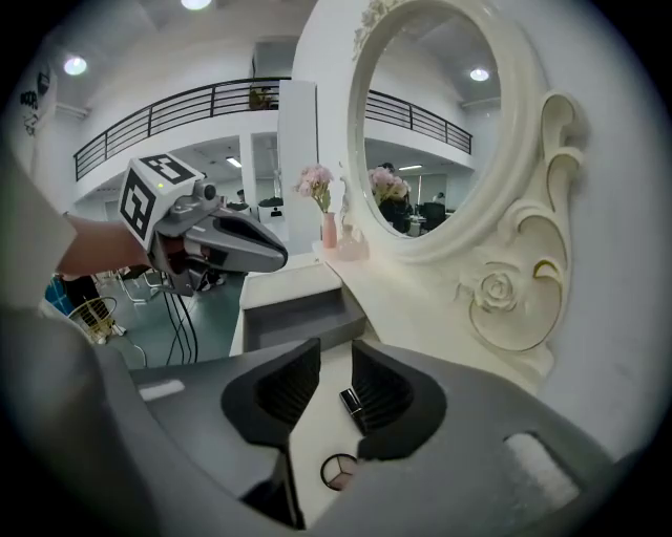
Along the viewing direction, how far away is the surface at (385, 264)?
[A] 127 mm [B] 226 mm [C] 72 mm [D] 402 mm
[D]
Checking: how far is the surface at (313, 239) from my camera right now?
[A] 2105 mm [B] 3848 mm [C] 7035 mm [D] 1152 mm
[D]
The surface at (356, 152) is less than 1000 mm from camera, true?
[A] No [B] Yes
[B]
Find the depth of the small black makeup stick at (351, 405).
[A] 185 mm [B] 123 mm
[A]
Determine whether the surface at (259, 210) or the surface at (250, 234) is closer to the camera.
[A] the surface at (250, 234) [B] the surface at (259, 210)
[A]
Measure the surface at (356, 152) to the small black makeup stick at (351, 405), straight line.
[A] 293 mm [B] 638 mm
[B]
